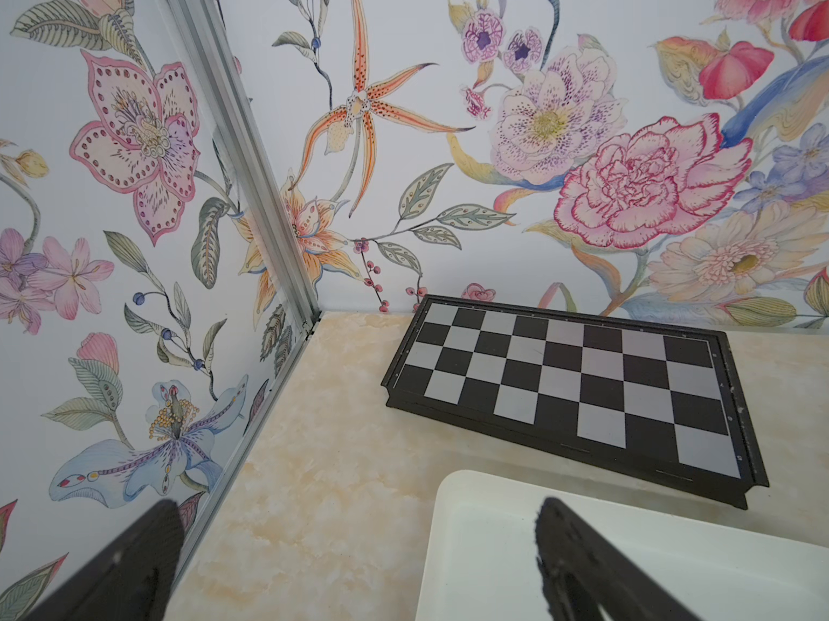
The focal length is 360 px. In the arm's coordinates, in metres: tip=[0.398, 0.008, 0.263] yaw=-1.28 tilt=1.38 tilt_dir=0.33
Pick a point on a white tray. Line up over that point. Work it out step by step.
White tray: at (688, 560)
Going straight down, the gripper lands: below the image
Error right in the image ≈ 0.198 m
Error up in the image ≈ 0.063 m
Image right, in the arm's axes = (cos(yaw), sin(yaw)) = (cos(-1.28), sin(-1.28)) = (0.287, -0.958)
Image up, in the arm's axes = (-sin(yaw), cos(yaw)) = (0.958, 0.287)
Move = error right * image right + error up * image up = 0.198 * (0.287, -0.958) + 0.063 * (0.958, 0.287) = (0.117, -0.172) m
Target = tip + move = (0.398, 0.008) + (0.117, -0.172) = (0.515, -0.164) m
Length of the move = sqrt(0.117^2 + (-0.172)^2) = 0.208 m
Lined up before moving (within 0.02 m)? 0.208 >= 0.02, so no
